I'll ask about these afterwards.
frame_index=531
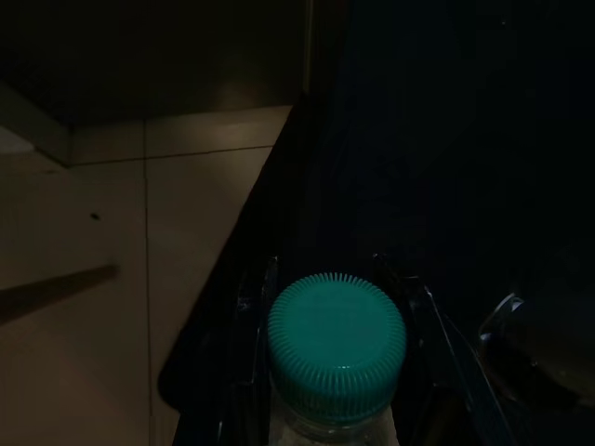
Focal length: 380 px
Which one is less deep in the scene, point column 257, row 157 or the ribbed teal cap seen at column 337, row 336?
the ribbed teal cap seen at column 337, row 336
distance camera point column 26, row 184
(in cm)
73.5 cm
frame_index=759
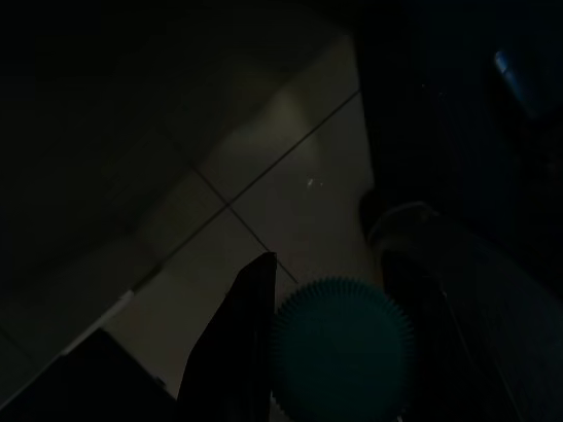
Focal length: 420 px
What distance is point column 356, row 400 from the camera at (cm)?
8.0 cm
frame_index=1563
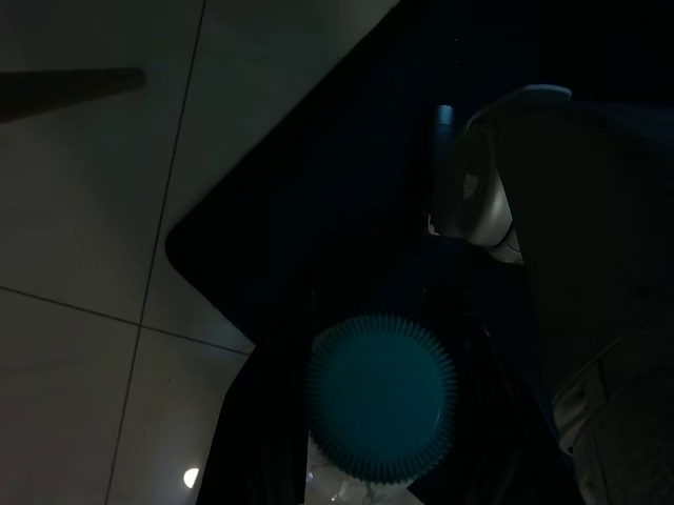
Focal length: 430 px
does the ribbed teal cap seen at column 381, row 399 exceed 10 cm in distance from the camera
no
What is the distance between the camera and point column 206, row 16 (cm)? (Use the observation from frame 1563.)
51.7 cm
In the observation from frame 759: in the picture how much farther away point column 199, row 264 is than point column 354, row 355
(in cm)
58.7 cm
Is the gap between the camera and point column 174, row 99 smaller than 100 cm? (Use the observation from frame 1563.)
yes
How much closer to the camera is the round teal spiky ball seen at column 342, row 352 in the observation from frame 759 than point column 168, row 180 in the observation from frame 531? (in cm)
64.6 cm
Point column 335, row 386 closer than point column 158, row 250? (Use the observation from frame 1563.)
yes
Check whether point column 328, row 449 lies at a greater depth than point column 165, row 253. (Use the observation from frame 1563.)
no
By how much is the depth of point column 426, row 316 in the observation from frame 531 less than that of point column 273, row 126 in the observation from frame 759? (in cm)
53.1 cm
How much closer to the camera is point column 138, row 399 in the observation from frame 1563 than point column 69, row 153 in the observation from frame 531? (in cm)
11.5 cm
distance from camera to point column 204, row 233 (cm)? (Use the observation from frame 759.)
65.2 cm
